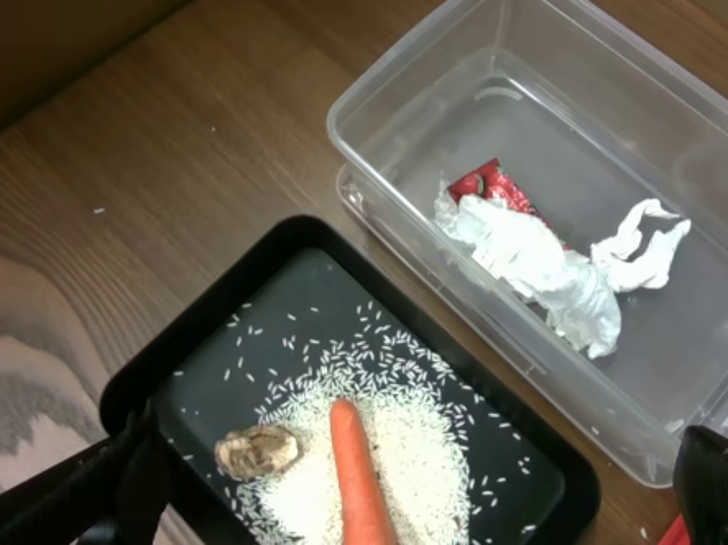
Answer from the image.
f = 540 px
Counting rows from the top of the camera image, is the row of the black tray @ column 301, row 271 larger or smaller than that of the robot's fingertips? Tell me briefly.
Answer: The row number is smaller for the black tray @ column 301, row 271.
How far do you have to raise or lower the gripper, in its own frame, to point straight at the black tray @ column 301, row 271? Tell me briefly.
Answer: The gripper should go 10.4 cm down.
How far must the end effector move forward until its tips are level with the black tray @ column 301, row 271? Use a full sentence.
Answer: Counting only the direction the gripper points, the black tray @ column 301, row 271 is ahead of the jaw tips by 27.9 cm.
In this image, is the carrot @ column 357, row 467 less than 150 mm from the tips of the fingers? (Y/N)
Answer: N
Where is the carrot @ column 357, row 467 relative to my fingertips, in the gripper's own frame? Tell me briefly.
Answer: Shift 4.0 cm left, 18.6 cm down and 17.1 cm forward.
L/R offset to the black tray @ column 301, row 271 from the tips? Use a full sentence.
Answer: The off-center distance of the black tray @ column 301, row 271 from the gripper centerline is 8.8 cm left.
